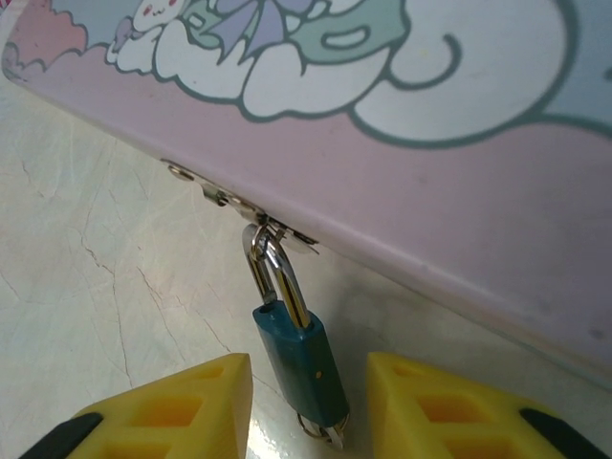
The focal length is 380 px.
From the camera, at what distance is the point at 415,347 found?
0.327 feet

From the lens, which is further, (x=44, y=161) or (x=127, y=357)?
(x=44, y=161)

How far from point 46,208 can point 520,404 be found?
0.775 feet

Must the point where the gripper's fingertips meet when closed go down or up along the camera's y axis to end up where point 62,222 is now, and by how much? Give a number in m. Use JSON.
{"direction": "up", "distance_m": 0.040}

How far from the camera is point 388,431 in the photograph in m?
0.070

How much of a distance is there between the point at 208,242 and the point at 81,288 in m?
0.075

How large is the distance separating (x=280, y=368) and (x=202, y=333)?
2.17 inches

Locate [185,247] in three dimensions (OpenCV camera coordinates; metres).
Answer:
(-0.047, 0.007, 0.150)

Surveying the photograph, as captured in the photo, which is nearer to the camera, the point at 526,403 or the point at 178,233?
the point at 526,403

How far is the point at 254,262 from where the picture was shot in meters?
0.082

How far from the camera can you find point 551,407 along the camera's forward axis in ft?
0.272

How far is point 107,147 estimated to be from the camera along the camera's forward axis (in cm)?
20.0

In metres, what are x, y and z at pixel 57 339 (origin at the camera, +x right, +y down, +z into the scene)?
(-0.111, 0.050, 0.169)

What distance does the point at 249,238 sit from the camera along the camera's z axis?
80 millimetres

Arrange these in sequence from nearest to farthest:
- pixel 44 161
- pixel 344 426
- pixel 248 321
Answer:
pixel 344 426 < pixel 248 321 < pixel 44 161

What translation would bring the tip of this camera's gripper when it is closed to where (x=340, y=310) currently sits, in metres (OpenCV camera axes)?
(0.010, -0.011, 0.019)

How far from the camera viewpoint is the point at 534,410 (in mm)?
63

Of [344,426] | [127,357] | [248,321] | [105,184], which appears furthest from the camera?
[105,184]

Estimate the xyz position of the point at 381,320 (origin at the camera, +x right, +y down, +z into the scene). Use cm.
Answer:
(2.2, 2.5, 10.6)

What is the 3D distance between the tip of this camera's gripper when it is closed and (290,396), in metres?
0.007

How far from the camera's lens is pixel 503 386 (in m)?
0.088

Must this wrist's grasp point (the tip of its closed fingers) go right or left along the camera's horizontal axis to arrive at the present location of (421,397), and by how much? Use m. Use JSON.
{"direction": "right", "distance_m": 0.021}

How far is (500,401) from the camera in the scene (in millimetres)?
66

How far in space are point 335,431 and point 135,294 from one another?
103 millimetres

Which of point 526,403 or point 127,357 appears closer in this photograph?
point 526,403

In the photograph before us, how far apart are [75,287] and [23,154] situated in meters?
0.128

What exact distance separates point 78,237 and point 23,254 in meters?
0.048
